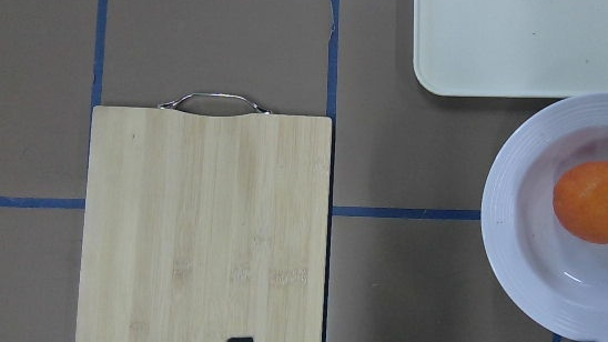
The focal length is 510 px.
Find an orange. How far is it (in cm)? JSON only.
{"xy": [600, 197], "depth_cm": 47.5}
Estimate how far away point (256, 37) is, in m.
0.534
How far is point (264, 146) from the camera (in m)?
0.525
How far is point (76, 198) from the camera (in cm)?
52.4
